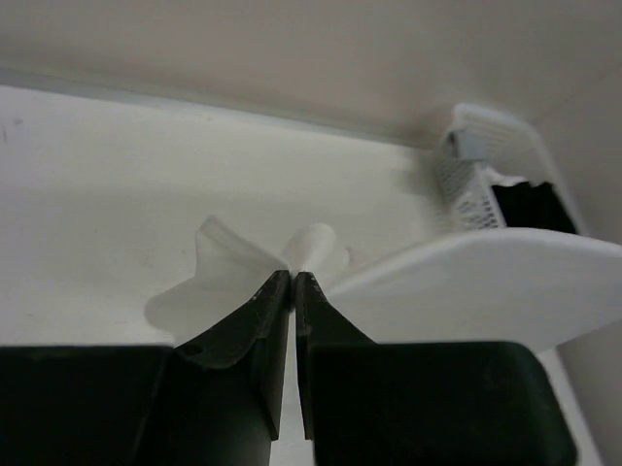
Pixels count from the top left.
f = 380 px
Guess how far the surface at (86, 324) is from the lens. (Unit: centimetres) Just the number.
35.5

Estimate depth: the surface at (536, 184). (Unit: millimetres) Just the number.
734

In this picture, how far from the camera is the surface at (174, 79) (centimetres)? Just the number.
48.7

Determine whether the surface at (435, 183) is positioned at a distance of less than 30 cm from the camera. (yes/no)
No

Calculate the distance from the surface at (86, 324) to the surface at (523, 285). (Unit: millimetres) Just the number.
365

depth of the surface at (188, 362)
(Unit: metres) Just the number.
0.040

